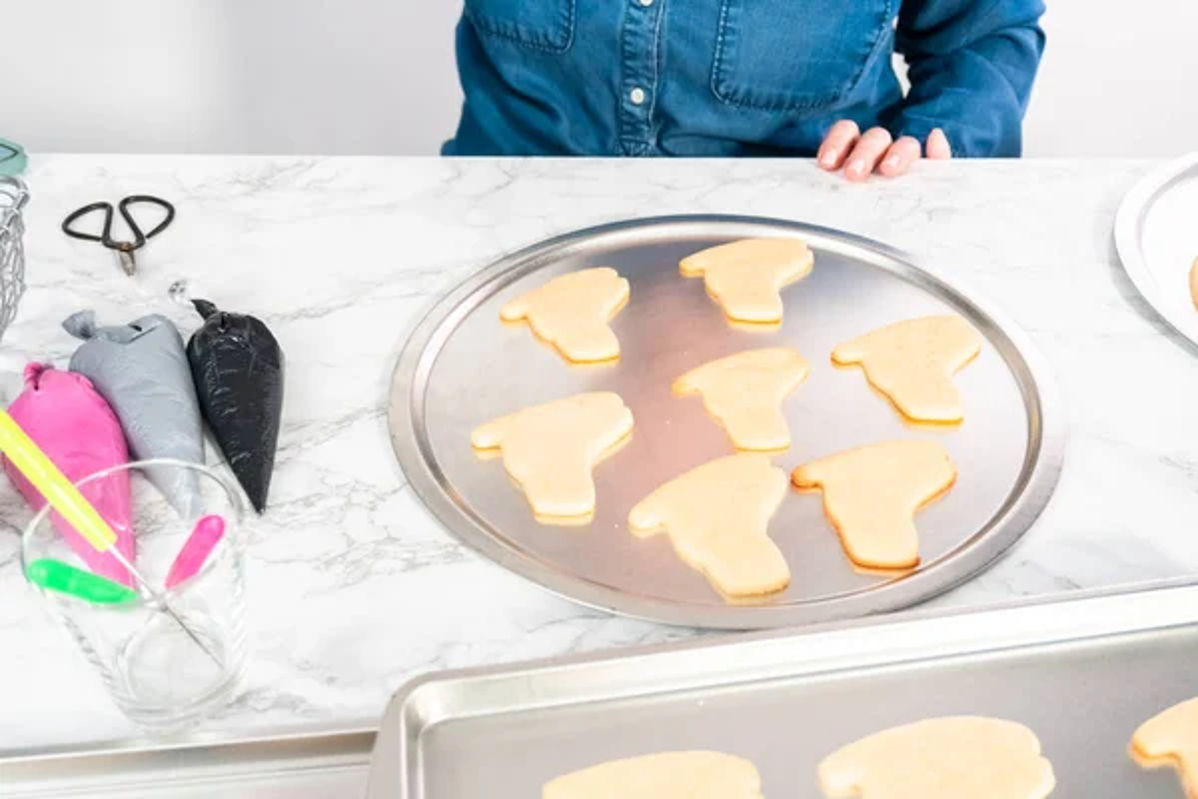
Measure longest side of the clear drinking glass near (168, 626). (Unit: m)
Somewhere around 0.125 meters.

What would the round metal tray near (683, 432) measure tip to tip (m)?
Approximately 0.358 meters.

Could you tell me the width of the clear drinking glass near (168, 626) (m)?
Maybe 0.088 meters.

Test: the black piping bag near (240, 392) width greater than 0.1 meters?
no

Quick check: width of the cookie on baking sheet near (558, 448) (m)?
Close to 0.071 meters.

